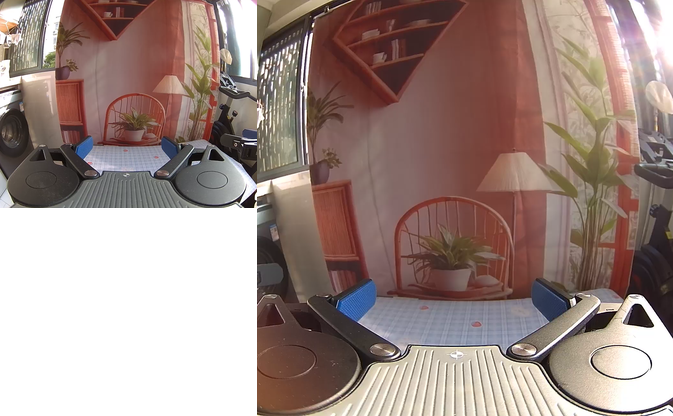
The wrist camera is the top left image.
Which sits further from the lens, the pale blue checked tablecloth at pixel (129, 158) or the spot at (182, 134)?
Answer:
the spot at (182, 134)
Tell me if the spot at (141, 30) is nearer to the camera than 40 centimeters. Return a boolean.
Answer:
false
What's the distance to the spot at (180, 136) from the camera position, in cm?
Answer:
89.6 centimeters
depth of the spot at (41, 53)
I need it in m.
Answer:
1.031 meters
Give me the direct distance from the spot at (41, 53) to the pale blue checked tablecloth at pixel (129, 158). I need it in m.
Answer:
1.392 meters
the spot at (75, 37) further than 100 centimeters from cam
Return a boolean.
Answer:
false
